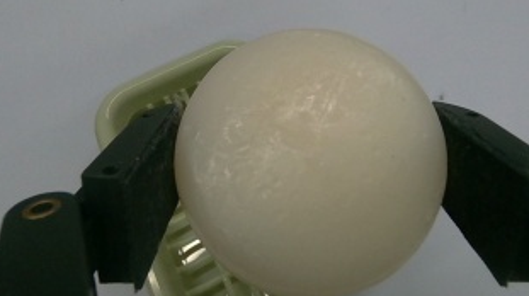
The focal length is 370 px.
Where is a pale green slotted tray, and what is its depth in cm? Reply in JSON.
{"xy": [193, 284], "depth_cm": 14.5}
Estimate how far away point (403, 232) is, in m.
0.076
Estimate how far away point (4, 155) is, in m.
0.192
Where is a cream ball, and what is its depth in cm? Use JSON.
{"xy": [310, 153], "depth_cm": 7.5}
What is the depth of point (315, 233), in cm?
7.3
